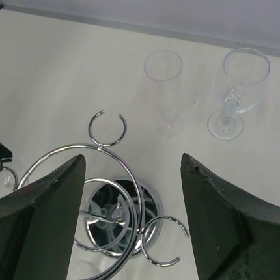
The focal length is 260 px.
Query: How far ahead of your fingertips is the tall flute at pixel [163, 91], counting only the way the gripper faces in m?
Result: approx. 0.207m
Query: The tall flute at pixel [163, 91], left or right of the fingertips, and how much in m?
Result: right 0.041m
